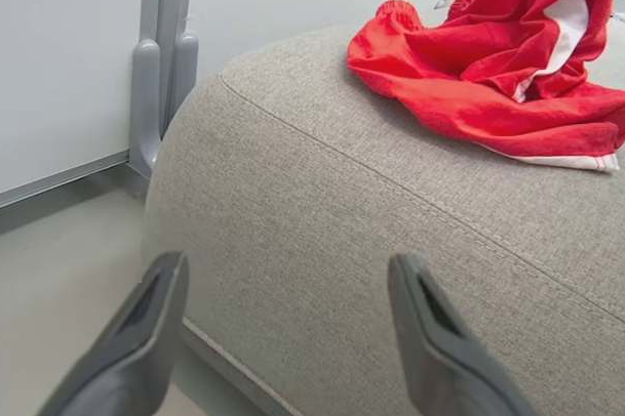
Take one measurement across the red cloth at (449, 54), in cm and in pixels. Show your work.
Physical span ≈ 18.6 cm
Opposite edges: (348, 63), (604, 42)
Span in the image = √((604 - 348)² + (63 - 42)²) = 257 px
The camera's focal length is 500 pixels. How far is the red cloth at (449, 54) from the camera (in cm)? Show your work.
Depth = focal length × physical span / span in the image = 500 × 18.6 / 257 = 36.2 cm
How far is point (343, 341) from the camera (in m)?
0.346
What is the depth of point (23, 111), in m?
0.543
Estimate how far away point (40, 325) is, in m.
0.546
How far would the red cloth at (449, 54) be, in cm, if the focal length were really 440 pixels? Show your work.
Depth = focal length × physical span / span in the image = 440 × 18.6 / 257 = 31.8 cm
